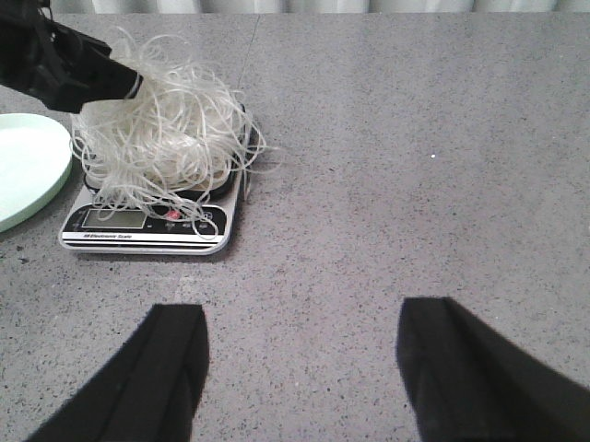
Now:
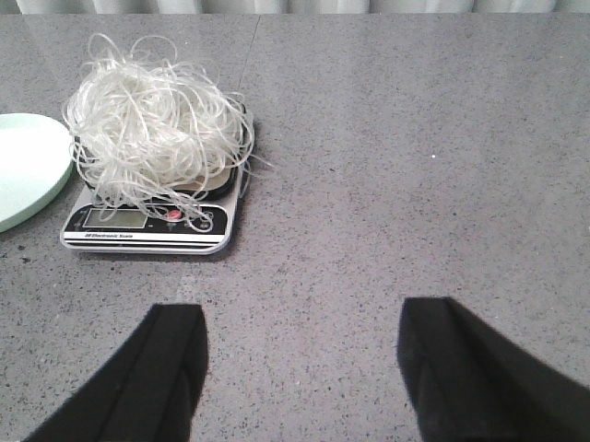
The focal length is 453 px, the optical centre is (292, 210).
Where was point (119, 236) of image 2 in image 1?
[118, 236]
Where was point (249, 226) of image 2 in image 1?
[248, 226]
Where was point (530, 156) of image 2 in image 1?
[530, 155]
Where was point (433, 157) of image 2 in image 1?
[433, 156]
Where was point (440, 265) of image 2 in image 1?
[439, 265]
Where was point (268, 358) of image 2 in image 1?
[267, 359]
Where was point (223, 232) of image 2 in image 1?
[222, 232]
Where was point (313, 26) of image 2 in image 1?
[313, 25]
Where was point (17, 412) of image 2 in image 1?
[15, 414]
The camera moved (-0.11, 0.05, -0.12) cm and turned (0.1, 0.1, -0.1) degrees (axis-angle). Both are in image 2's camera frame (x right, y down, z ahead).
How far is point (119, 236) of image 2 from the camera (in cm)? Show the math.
Match in image 1: (118, 236)
Lens distortion: small
Without the rotation = (118, 236) rotated by (-0.1, -0.1, 0.1) degrees = (117, 237)
Parallax in x = 117 - 119 = -2 px, too small to triangulate
Depth by eye ~ 39.2 cm
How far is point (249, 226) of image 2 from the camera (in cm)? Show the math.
Match in image 1: (248, 226)
Lens distortion: small
Without the rotation = (248, 226) rotated by (-0.1, -0.1, 0.1) degrees = (247, 227)
Parallax in x = 247 - 249 = -2 px, too small to triangulate
Depth by eye ~ 42.1 cm
